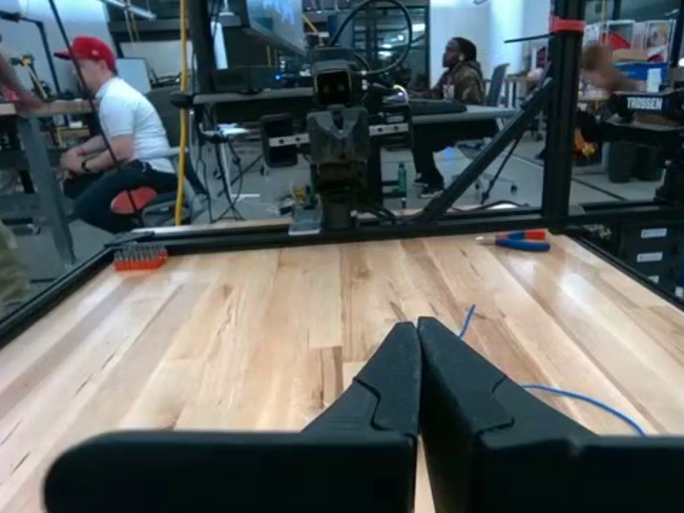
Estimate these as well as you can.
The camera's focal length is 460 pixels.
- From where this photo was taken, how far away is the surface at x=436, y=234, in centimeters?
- I'd estimate 76.8 centimeters.
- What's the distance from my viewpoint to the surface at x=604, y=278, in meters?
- I'd estimate 0.574 meters.
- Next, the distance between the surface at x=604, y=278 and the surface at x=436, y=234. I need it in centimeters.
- Straight line: 27.4 centimeters.
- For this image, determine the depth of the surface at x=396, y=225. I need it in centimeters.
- Its depth is about 77.4 centimeters.
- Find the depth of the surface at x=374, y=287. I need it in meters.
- 0.601 meters or so.
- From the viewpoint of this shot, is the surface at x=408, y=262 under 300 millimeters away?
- nope
